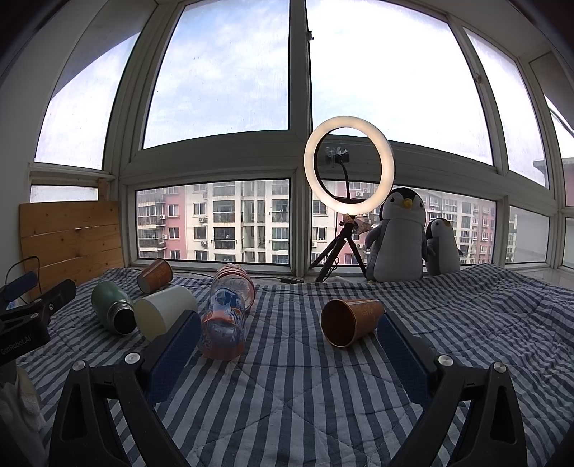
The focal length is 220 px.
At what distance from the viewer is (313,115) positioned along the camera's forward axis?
66.8cm

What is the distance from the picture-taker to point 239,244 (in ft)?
2.567

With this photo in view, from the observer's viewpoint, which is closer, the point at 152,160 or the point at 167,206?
the point at 152,160

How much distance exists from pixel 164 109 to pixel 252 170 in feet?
1.636

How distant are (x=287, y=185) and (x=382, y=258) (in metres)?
0.390

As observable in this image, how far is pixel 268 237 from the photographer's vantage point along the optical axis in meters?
0.770

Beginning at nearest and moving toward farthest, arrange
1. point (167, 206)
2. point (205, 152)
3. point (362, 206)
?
point (362, 206) < point (205, 152) < point (167, 206)

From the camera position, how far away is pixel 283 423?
0.547 ft

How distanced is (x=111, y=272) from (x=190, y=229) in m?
0.349

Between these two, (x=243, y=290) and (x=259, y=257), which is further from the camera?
(x=259, y=257)

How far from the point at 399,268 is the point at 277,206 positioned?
17.42 inches

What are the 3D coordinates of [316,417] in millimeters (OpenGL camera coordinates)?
(29, -169, -174)

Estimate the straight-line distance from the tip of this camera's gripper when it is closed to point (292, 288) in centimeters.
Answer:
43.8

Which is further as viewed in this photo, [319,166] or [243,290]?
[319,166]

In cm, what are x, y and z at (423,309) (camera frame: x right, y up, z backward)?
(29.4, -13.1, -40.3)

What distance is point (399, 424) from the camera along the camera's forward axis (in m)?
0.147

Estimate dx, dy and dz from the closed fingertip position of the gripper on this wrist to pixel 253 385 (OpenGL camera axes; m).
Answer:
(-0.042, -0.124, -0.095)

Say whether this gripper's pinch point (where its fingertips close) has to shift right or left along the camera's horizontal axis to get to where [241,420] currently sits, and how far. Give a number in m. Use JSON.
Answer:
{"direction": "left", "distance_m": 0.047}

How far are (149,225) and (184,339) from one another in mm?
886

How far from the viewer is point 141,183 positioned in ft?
2.349

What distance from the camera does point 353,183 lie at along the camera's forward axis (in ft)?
2.093

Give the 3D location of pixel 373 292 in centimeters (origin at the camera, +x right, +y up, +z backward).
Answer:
(21.3, -10.9, -51.7)

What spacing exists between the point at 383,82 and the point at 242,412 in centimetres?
101.6

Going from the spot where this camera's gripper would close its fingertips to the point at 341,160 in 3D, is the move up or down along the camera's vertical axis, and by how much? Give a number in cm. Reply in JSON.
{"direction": "up", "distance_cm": 29.3}

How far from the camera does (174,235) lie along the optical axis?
0.790 m

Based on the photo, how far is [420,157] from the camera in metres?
0.624

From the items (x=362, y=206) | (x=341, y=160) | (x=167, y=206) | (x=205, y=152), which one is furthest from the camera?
(x=167, y=206)
